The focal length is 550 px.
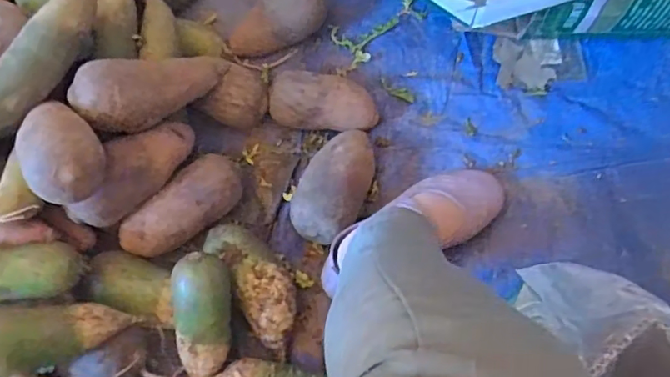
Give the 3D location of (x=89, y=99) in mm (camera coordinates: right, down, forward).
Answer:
(-243, -88, 544)

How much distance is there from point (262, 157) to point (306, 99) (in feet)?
0.316

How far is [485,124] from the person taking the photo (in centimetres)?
68.4

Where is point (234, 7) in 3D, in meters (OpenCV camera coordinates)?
(-0.138, -0.250, 0.757)

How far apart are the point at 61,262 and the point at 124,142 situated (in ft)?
0.450

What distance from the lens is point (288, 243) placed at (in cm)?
66.2

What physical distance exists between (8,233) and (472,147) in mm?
522

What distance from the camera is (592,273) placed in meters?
0.343

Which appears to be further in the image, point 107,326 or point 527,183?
point 527,183

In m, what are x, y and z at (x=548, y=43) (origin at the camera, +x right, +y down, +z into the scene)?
(0.277, -0.188, 0.713)

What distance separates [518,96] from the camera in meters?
0.695

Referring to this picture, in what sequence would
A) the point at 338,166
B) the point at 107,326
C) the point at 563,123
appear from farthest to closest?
the point at 563,123 → the point at 338,166 → the point at 107,326

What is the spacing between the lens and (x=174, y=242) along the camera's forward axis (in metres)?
0.610

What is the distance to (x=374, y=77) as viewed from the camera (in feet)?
2.336

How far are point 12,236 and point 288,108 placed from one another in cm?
32.0

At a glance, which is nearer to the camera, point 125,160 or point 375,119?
point 125,160

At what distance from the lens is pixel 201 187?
61.0 centimetres

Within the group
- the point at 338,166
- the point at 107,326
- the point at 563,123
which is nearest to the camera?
the point at 107,326

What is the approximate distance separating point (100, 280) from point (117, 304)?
3.2 centimetres

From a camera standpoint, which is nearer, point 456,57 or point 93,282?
point 93,282

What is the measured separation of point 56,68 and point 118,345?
0.288m

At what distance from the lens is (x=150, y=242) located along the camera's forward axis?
596 mm

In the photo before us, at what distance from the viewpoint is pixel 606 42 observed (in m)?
0.705
